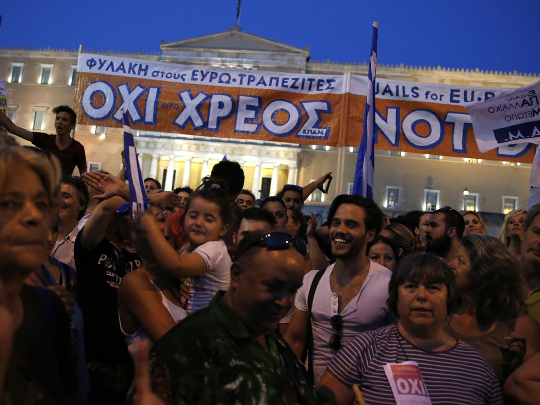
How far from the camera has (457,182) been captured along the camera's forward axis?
43.9 m

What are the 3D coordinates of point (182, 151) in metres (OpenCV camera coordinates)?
(-7.35, -4.30, 48.27)

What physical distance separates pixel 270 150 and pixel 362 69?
10314 millimetres

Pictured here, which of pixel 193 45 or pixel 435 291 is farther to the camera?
pixel 193 45

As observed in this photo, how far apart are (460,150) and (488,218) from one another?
55.3 feet

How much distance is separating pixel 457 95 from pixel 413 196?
116ft

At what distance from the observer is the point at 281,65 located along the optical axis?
151 ft

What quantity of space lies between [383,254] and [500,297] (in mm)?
1389

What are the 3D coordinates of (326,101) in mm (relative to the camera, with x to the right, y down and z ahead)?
(871, -1570, 8958)

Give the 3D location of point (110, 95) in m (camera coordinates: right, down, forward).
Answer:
(-2.47, -1.65, 8.81)

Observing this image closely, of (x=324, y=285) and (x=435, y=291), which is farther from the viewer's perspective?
(x=324, y=285)

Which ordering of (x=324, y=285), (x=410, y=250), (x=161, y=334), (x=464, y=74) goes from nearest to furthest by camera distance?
(x=161, y=334) → (x=324, y=285) → (x=410, y=250) → (x=464, y=74)

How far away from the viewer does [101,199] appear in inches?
135

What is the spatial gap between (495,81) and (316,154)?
1404cm

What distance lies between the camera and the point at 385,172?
143 ft

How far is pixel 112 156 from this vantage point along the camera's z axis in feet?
145

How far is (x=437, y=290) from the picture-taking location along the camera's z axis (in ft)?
10.1

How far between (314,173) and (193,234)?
42.2m

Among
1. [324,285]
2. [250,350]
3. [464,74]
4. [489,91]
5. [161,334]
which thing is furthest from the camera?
[464,74]

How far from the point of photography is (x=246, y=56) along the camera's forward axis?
4655 cm

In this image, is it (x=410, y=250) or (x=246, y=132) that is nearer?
(x=410, y=250)

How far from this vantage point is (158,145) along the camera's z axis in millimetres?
48150

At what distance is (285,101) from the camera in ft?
29.6
